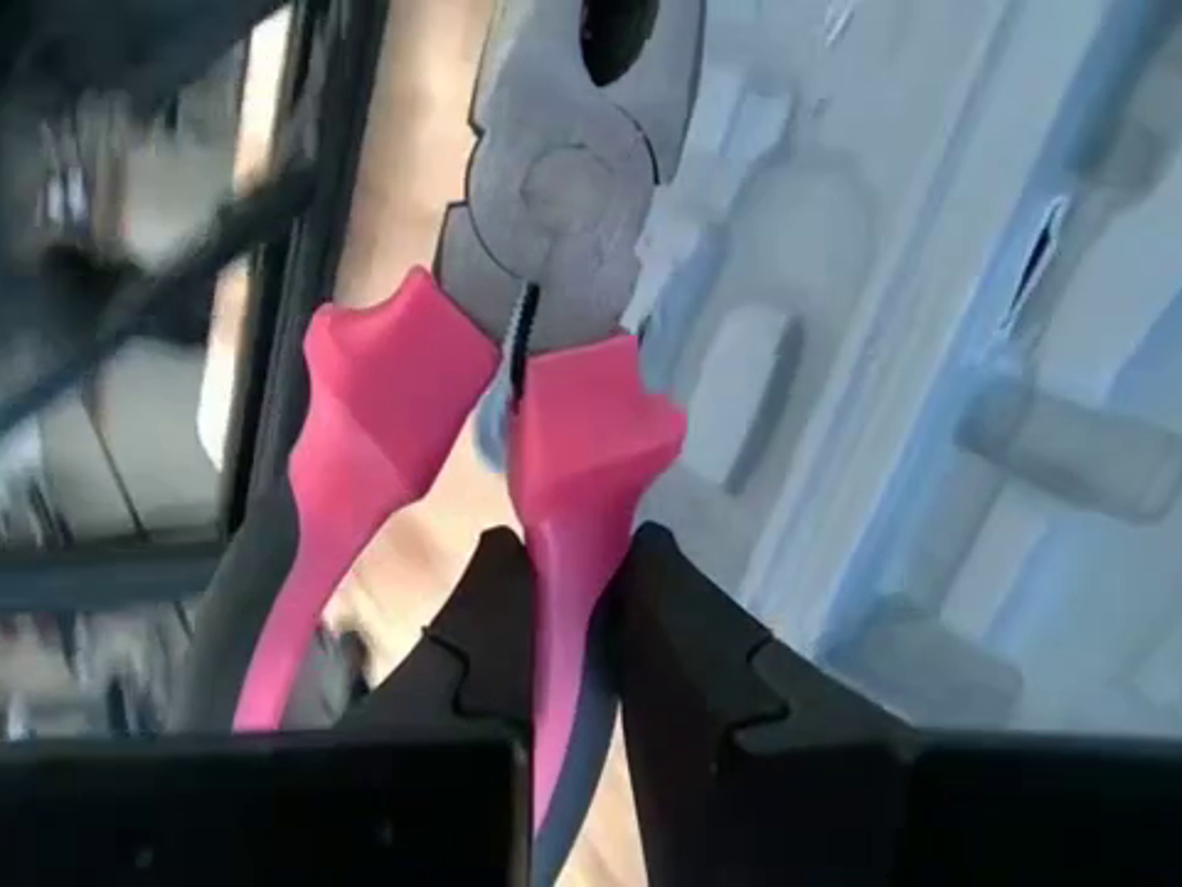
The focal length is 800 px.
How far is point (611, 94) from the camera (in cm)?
8.9
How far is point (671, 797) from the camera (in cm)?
7.5
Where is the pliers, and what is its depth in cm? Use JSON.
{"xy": [528, 284], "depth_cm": 9.4}
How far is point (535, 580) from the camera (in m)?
0.090
